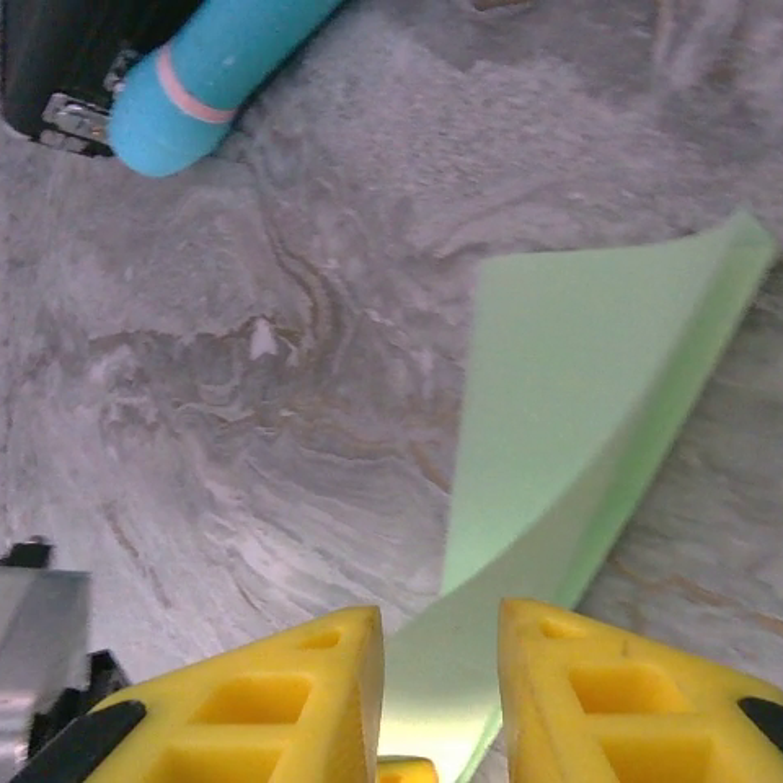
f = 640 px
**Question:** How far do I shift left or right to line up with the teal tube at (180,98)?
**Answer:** Probably 10.8 centimeters left.

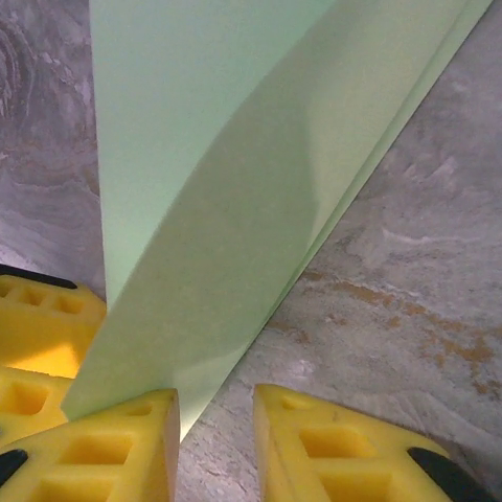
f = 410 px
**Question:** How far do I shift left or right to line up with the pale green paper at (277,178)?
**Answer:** Probably 1.2 centimeters right.

